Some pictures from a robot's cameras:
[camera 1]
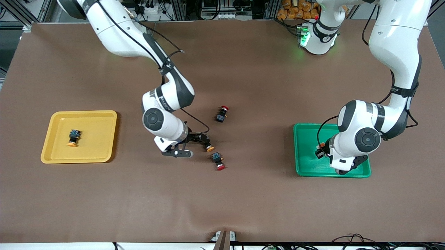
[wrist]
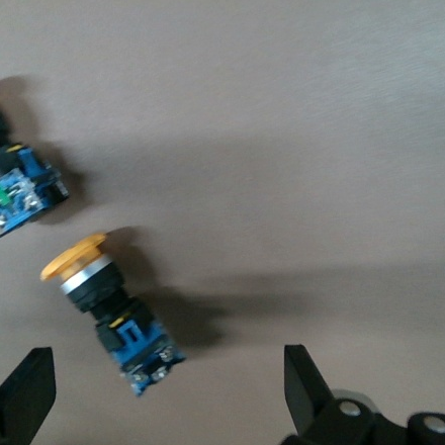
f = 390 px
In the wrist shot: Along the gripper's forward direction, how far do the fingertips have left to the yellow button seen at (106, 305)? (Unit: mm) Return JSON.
{"value_mm": 30}
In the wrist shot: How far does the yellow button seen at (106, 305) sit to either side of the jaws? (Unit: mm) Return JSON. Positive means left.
{"left_mm": 33}
